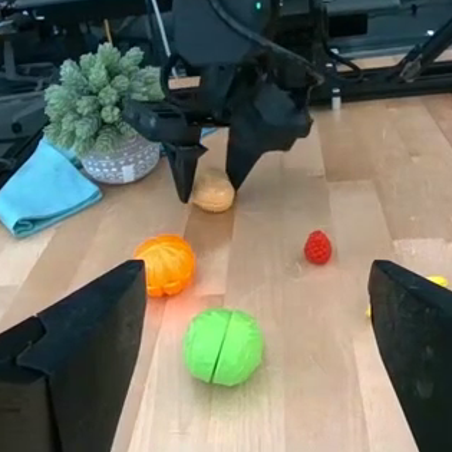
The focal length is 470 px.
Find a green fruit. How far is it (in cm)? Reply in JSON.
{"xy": [224, 340], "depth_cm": 28.5}
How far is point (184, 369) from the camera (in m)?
0.316
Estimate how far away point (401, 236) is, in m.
0.399
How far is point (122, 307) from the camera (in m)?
0.085
